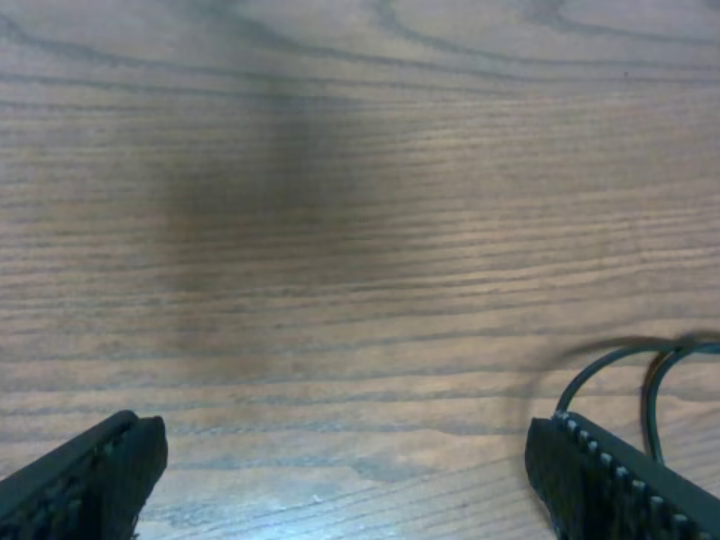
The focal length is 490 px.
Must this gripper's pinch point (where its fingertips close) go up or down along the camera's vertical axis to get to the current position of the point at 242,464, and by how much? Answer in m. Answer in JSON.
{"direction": "down", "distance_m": 0.050}

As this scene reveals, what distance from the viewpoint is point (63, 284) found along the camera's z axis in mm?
208

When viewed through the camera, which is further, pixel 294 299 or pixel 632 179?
pixel 632 179

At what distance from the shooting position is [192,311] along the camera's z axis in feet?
0.715

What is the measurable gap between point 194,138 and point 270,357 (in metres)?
0.112

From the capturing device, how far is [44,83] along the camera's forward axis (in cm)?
22.5

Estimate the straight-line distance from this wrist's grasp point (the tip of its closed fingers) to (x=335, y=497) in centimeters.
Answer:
13.7

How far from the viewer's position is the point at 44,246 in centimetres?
21.0

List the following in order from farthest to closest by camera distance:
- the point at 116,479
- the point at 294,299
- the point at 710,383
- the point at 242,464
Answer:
the point at 710,383, the point at 294,299, the point at 242,464, the point at 116,479

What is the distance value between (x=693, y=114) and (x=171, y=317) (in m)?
0.332

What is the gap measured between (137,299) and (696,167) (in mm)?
327

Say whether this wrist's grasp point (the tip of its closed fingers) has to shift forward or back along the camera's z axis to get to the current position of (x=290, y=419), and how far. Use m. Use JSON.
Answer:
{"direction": "forward", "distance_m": 0.122}

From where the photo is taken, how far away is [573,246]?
0.269m

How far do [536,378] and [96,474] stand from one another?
216mm

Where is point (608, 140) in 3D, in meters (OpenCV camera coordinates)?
(0.147, -0.077, 0.291)

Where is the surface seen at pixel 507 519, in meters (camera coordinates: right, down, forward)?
(0.069, 0.118, 0.229)

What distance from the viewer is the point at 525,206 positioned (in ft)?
0.880

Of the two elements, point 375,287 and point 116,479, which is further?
point 375,287

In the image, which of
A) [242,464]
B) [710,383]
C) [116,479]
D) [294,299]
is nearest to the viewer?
[116,479]

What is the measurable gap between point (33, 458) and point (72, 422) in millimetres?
19

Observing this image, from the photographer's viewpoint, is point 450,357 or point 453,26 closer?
point 450,357

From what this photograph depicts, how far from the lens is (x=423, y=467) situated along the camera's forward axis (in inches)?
8.88

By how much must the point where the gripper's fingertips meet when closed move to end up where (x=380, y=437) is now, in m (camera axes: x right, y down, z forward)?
(0.012, 0.043, 0.129)

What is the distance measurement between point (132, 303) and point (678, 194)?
30.8 cm

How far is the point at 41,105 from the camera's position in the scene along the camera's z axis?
0.223 metres

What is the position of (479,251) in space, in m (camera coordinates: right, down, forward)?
(0.062, -0.010, 0.256)

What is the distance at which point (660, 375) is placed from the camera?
261mm
